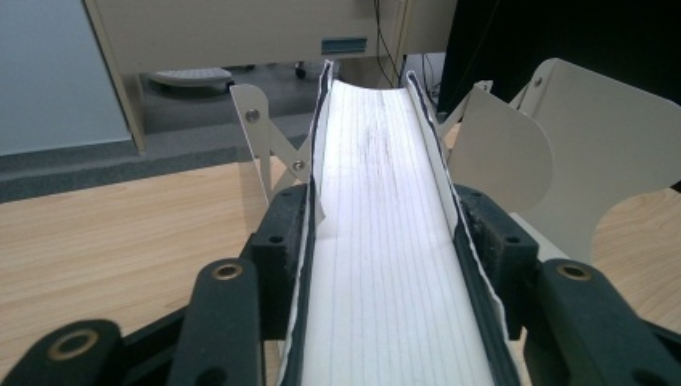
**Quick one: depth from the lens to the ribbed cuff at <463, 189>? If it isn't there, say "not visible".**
not visible

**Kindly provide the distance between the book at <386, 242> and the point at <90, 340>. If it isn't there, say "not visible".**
Around 6.5 cm.

